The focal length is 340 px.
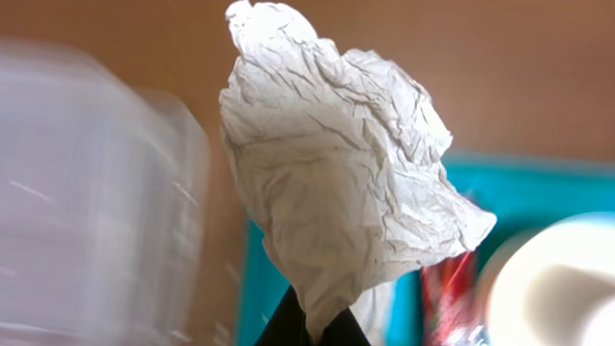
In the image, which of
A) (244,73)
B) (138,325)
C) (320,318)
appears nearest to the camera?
(320,318)

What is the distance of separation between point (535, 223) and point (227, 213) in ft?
0.637

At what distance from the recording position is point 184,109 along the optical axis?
21.5 cm

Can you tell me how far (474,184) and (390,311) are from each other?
9.5cm

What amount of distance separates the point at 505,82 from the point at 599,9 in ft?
0.232

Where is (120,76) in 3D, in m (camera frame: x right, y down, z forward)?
(-0.120, -0.062, 0.218)

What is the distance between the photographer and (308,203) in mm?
88

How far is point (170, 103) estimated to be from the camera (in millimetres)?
215

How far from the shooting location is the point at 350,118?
0.101m

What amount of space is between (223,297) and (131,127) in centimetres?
12.4

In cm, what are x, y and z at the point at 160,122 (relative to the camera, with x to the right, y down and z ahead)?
(-9.3, -3.2, 21.5)

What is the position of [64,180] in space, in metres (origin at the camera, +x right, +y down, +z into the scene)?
(-0.156, 0.005, 0.218)

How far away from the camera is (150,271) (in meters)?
0.220

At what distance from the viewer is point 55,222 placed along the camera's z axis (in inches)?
8.63

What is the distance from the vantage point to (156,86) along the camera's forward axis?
0.708ft

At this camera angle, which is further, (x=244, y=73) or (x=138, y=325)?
(x=138, y=325)

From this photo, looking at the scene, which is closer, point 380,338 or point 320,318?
point 320,318

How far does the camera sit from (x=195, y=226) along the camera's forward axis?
21.8 centimetres

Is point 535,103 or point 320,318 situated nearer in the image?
point 320,318

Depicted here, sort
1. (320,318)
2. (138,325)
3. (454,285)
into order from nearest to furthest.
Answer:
1. (320,318)
2. (454,285)
3. (138,325)

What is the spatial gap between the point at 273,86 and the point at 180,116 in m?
0.132

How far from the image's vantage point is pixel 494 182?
0.206 metres

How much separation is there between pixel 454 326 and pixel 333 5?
8.29 inches
